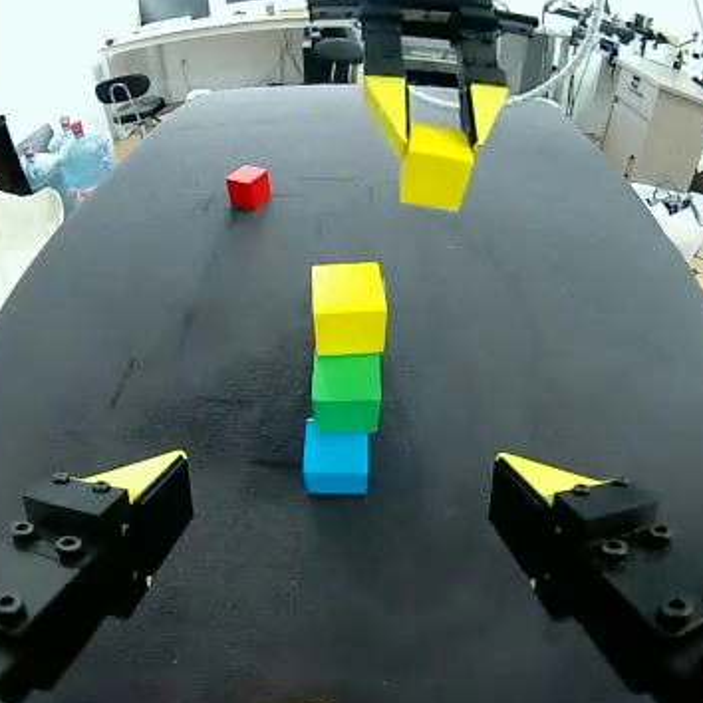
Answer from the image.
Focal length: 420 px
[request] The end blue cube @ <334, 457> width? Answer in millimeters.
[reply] 30
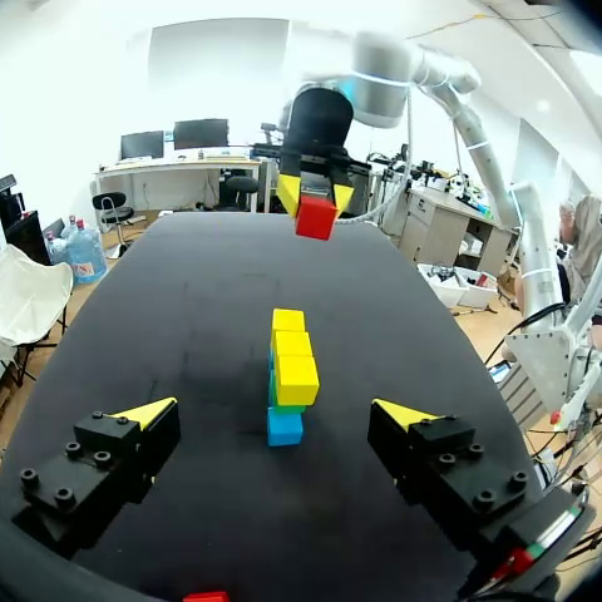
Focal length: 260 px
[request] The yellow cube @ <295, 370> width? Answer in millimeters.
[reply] 33
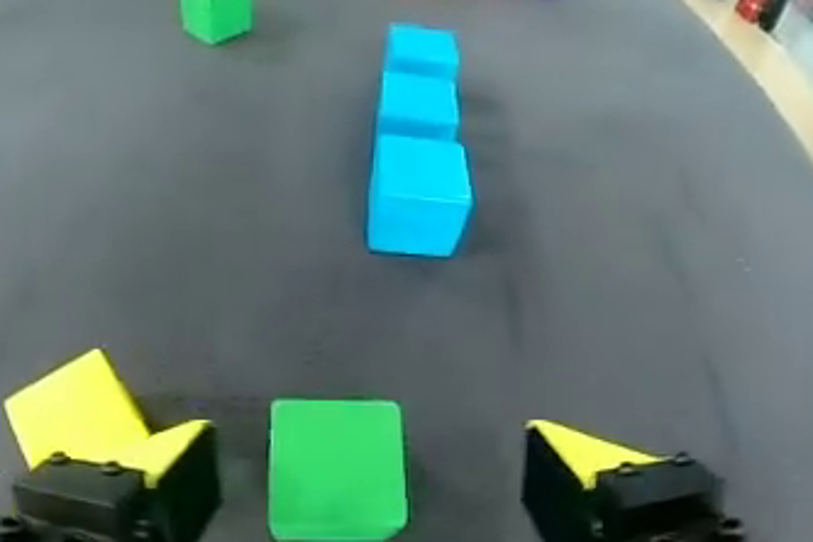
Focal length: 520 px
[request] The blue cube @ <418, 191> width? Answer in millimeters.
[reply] 32
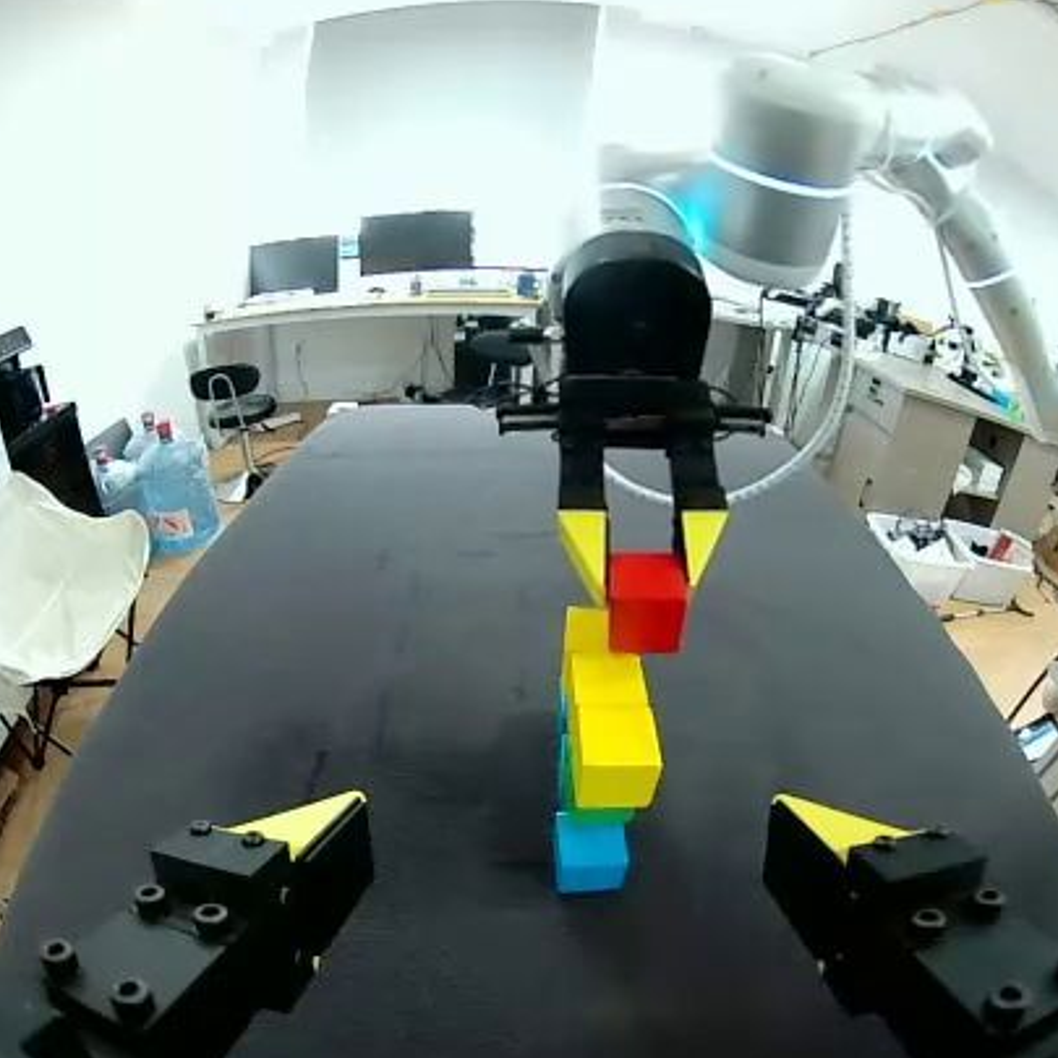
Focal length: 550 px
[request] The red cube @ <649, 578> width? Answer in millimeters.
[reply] 30
